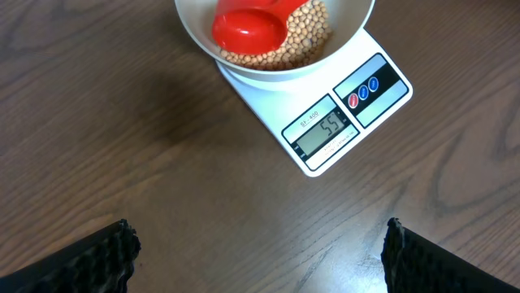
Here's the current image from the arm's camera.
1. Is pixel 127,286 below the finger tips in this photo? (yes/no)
yes
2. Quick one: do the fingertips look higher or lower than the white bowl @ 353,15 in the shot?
lower
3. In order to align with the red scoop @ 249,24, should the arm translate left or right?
left
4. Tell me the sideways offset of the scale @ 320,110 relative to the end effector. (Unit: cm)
6.3 right
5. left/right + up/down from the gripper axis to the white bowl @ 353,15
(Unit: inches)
3.2 right, 2.9 up
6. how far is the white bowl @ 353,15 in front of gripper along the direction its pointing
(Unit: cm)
19.2
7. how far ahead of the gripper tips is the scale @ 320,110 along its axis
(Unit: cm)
20.3
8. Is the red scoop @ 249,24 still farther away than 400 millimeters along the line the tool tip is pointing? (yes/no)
no
